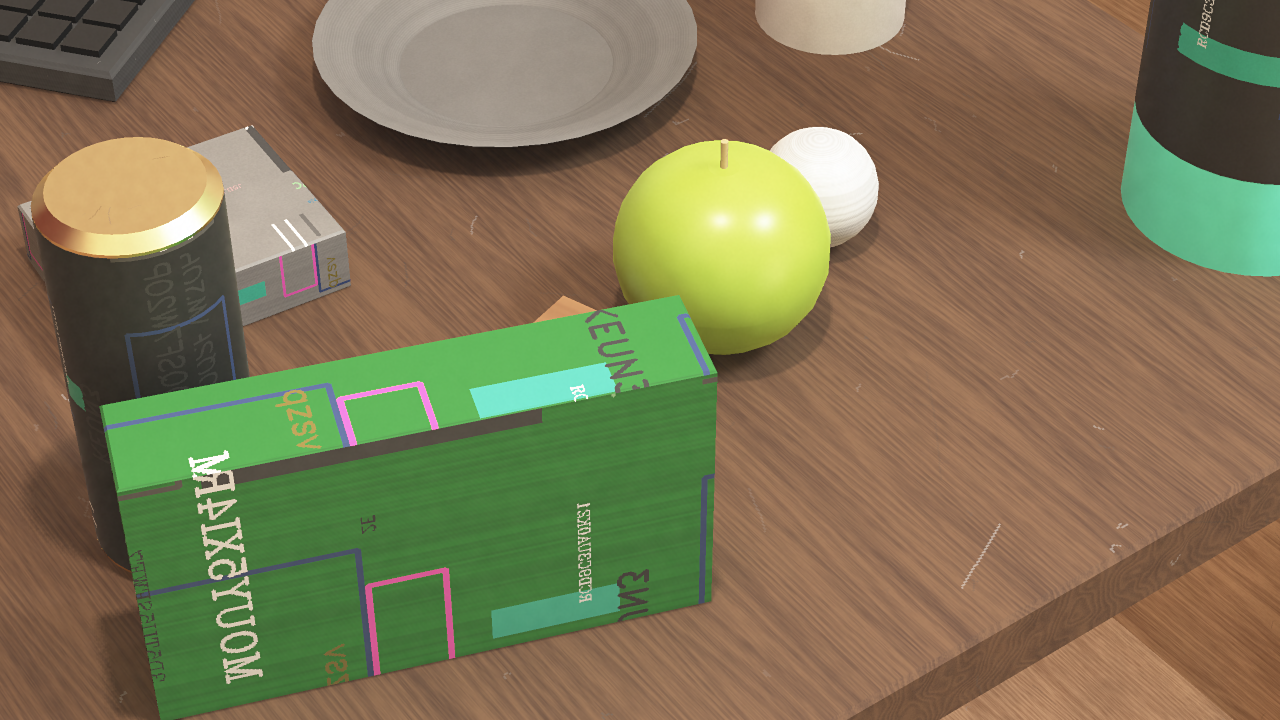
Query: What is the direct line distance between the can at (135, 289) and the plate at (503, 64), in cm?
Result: Roughly 31.1 cm
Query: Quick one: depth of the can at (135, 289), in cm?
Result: Roughly 67.6 cm
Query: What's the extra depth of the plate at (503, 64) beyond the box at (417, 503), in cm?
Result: Roughly 27.3 cm
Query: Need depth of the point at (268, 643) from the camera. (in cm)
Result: Roughly 70.5 cm
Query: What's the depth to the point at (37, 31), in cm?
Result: Roughly 95.4 cm
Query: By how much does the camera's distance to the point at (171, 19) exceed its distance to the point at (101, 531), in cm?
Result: Roughly 22.8 cm
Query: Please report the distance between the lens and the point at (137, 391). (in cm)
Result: Roughly 70.1 cm
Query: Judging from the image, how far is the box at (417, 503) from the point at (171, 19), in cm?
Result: Roughly 36.3 cm
